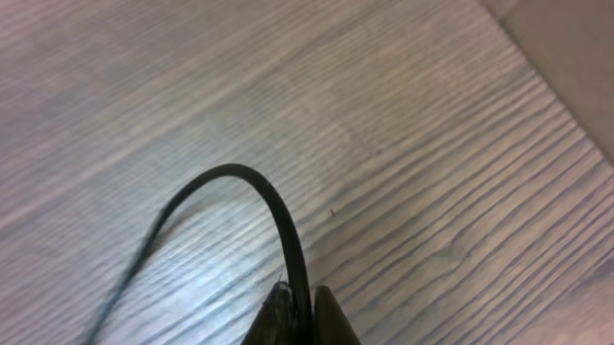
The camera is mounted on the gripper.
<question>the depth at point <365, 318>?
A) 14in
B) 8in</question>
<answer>B)</answer>
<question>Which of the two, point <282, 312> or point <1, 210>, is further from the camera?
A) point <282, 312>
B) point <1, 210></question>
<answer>B)</answer>
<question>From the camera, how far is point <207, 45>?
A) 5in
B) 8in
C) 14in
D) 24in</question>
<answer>B)</answer>
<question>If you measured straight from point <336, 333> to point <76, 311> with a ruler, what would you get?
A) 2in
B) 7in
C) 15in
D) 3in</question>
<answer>B)</answer>
